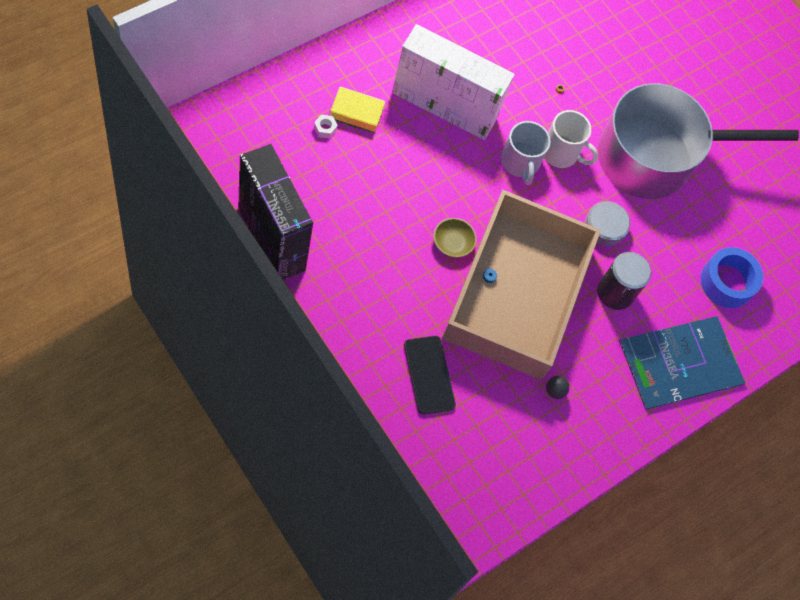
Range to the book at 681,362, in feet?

7.5 feet

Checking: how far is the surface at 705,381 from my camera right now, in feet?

7.5 feet

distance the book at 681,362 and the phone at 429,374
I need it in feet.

1.6 feet

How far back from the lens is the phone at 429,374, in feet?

7.3 feet

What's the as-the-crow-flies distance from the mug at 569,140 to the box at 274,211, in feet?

2.3 feet

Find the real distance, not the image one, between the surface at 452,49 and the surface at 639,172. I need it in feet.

1.4 feet

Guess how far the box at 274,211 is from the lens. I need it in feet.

6.9 feet

